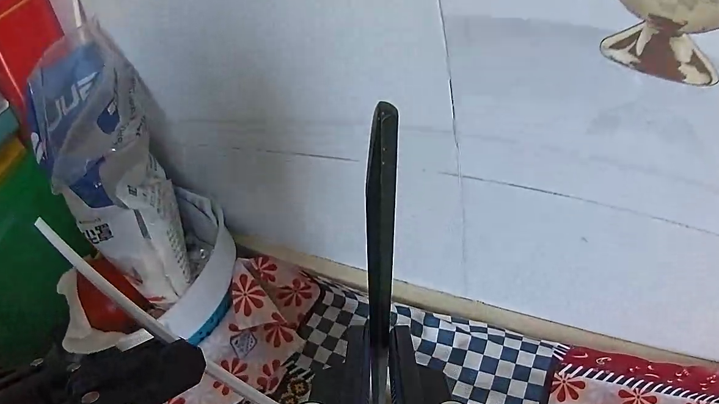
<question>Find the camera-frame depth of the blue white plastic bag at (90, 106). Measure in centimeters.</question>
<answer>19.6 cm</answer>
